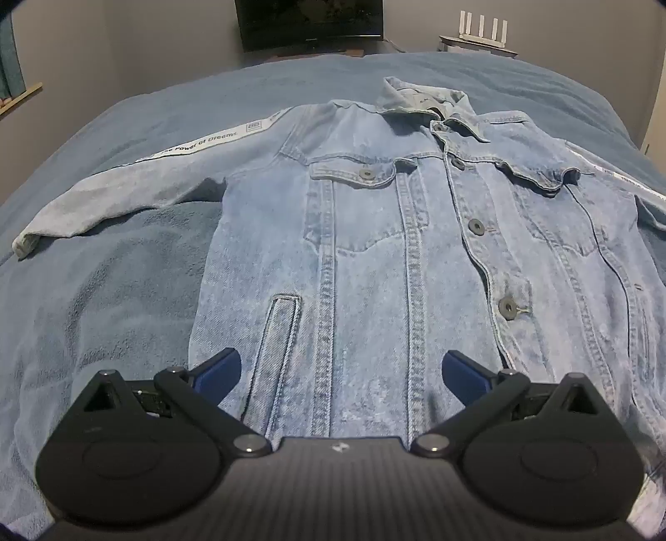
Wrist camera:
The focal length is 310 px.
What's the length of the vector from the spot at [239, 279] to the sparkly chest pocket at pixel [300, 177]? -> I can't answer that: there isn't a sparkly chest pocket in the photo.
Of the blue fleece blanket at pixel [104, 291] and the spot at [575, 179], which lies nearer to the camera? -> the blue fleece blanket at pixel [104, 291]
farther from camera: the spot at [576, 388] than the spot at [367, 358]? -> nope
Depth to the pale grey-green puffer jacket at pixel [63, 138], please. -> I don't see the pale grey-green puffer jacket anywhere in the frame.
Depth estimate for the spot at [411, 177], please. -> 31.4 centimetres or so.
